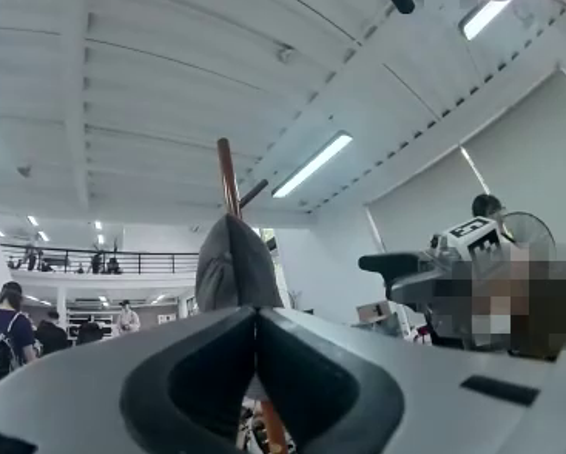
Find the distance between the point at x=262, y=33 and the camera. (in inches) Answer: 48.7 in or so.
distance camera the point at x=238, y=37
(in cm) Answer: Its depth is about 122.1 cm.
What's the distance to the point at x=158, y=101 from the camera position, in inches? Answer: Maybe 59.0 in.
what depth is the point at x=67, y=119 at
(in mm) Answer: Depth: 1163 mm.
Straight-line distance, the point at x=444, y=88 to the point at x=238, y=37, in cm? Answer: They're about 241.3 cm apart.
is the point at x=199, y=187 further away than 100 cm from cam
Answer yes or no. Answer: Yes.
